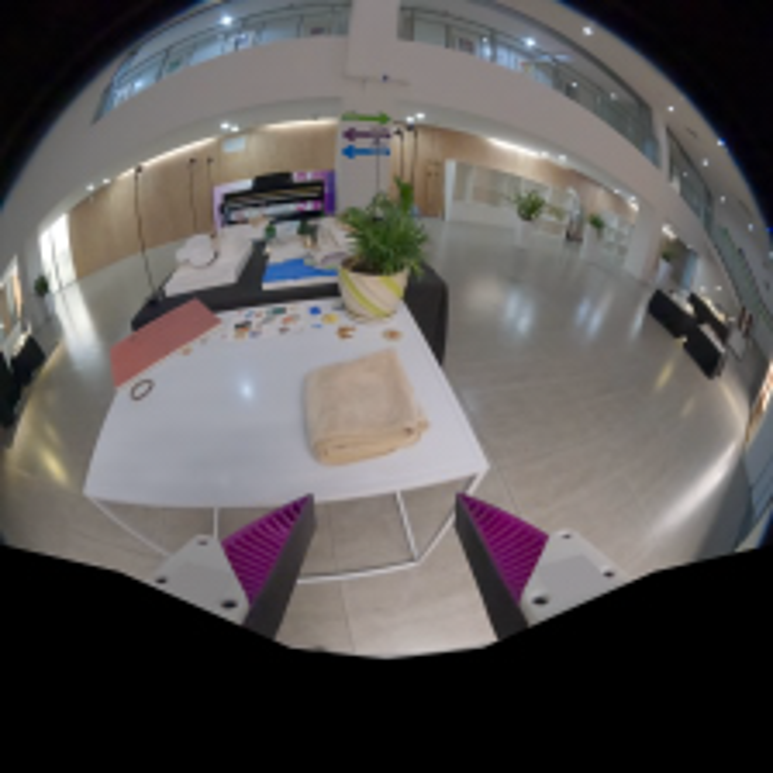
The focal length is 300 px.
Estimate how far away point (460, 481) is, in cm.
133.5
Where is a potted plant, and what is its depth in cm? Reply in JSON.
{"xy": [388, 239], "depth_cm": 63.0}
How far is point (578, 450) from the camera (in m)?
1.470
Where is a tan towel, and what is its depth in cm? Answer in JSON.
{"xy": [360, 408], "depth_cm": 52.4}
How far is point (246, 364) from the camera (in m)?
0.633
